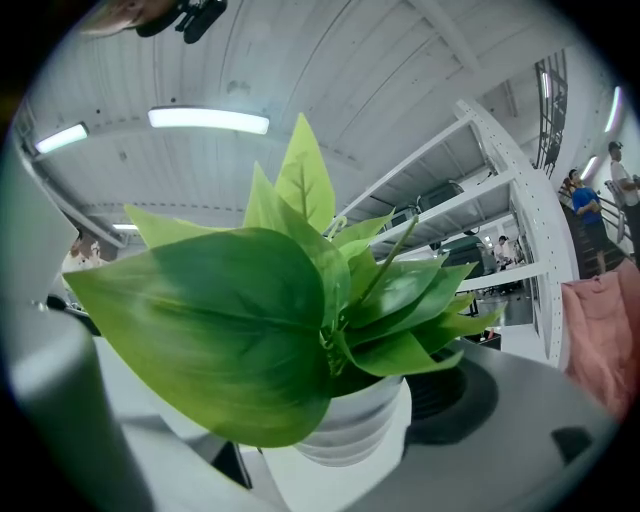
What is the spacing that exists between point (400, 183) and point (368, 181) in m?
1.344

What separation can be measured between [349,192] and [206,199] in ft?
9.359

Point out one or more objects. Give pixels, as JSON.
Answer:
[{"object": "white ribbed pot", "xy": [355, 426]}]

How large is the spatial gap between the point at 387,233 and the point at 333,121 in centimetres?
158.4

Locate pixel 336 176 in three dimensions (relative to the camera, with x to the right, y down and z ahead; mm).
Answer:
(227, -1362, 2385)

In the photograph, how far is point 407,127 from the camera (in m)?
1.424

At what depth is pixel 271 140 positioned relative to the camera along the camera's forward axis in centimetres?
148.0

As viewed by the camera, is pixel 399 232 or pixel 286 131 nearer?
pixel 399 232

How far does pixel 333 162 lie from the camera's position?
190.6 centimetres

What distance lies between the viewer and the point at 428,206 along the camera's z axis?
0.890 m

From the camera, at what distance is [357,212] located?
1583mm

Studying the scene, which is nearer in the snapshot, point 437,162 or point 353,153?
point 437,162

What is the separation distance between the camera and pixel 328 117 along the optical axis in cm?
143.0

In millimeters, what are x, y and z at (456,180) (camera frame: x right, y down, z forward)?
(1221, -700, 1031)

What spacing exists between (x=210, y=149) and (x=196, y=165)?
443 mm

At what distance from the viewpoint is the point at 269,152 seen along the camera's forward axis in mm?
1828

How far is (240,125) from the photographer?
1079 millimetres

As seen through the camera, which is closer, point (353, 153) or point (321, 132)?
point (321, 132)
